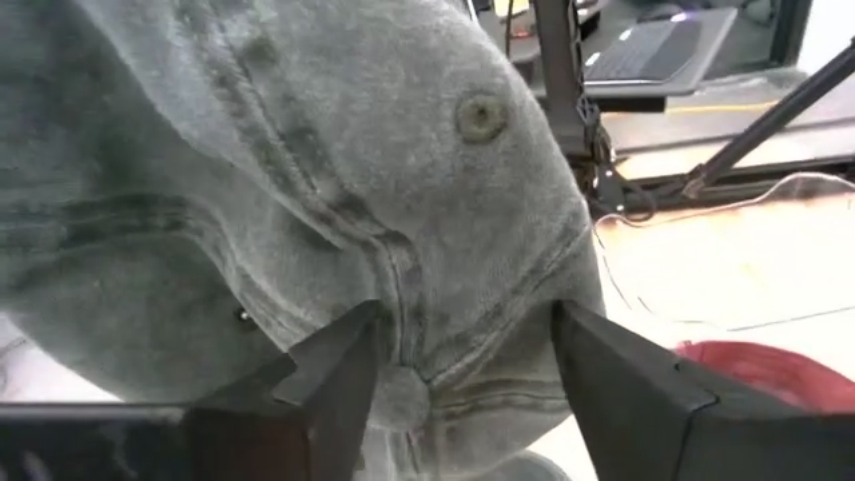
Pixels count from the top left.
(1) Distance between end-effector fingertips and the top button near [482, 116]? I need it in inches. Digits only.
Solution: 1.9
